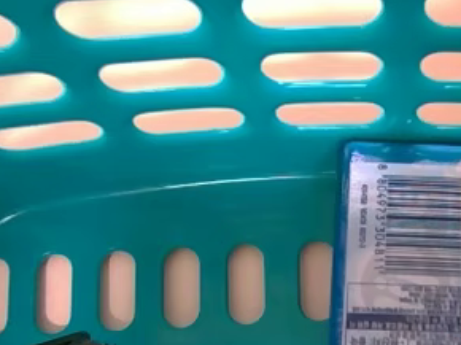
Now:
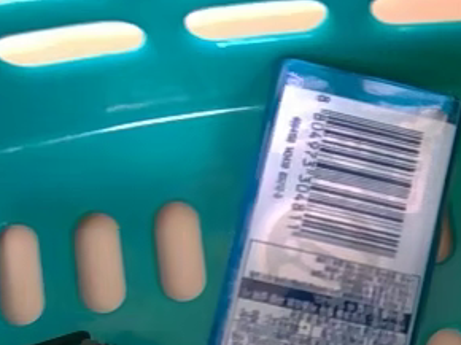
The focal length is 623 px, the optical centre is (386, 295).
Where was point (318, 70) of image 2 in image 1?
[376, 147]
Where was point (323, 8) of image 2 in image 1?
[379, 108]
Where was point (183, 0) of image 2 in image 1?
[277, 97]
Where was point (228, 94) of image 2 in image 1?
[298, 164]
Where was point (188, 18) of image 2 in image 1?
[278, 109]
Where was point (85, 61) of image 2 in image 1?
[195, 132]
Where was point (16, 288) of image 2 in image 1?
[113, 301]
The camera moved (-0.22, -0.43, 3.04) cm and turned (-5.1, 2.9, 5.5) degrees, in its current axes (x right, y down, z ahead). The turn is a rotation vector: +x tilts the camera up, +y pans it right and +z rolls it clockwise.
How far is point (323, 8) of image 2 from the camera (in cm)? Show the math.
In image 1: (379, 108)
Lens distortion: small
With the camera's turn undone = (379, 108) rotated by (5.1, -2.9, -5.5) degrees = (325, 48)
Disparity in y = 48 − 8 = 40 px
Pixels from centre = 48 − 295 = -247 px
Depth = (focal length × move down − pixels from centre × move ahead) ÷ disparity = (623 × (-0.43) − (-247) × 3.04) ÷ 40 = (-267.89 − (-750.88)) ÷ 40 = 482.99 ÷ 40 = 12.1 cm
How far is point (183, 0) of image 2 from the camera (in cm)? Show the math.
In image 1: (277, 97)
Lens distortion: small
With the camera's turn undone = (277, 97) rotated by (5.1, -2.9, -5.5) degrees = (218, 45)
Disparity in y = 45 − 0 = 45 px
Pixels from centre = 45 − 295 = -250 px
Depth = (focal length × move down − pixels from centre × move ahead) ÷ disparity = (623 × (-0.43) − (-250) × 3.04) ÷ 45 = (-267.89 − (-760)) ÷ 45 = 492.11 ÷ 45 = 10.9 cm
